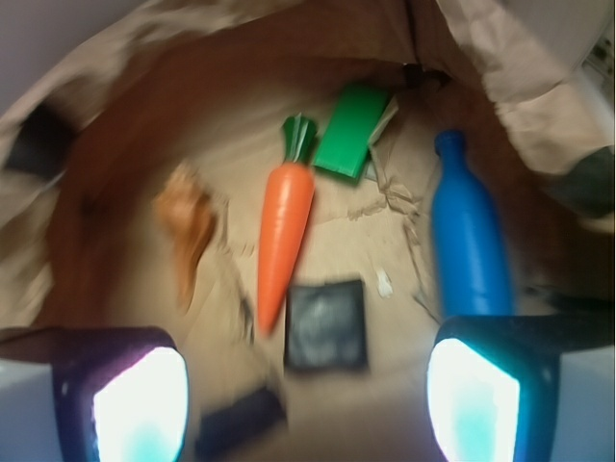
In this image, the depth of the carrot at (285, 229) is roughly 19.3 cm.
The range from the camera to the spot at (493, 271) is 15.7 cm.
From where the picture was taken, the spot at (231, 194) is about 22.4 cm away.
The distance separating the spot at (326, 256) and the spot at (493, 271) is roughly 9.1 cm.
Between the spot at (346, 82) and the carrot at (285, 229), the distance is 11.7 cm.
